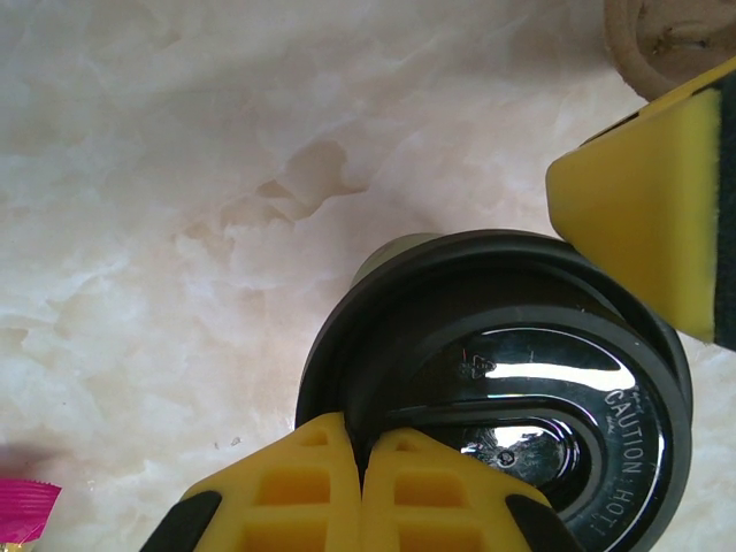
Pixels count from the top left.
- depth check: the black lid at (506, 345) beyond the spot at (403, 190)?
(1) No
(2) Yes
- (1) No
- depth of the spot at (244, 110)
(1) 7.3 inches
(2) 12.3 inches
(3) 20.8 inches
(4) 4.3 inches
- (1) 7.3 inches
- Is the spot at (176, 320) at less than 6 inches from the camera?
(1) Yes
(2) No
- (2) No
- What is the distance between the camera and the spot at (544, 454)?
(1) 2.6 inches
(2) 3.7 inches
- (2) 3.7 inches
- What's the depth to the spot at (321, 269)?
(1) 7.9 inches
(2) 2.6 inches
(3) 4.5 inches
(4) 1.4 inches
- (1) 7.9 inches
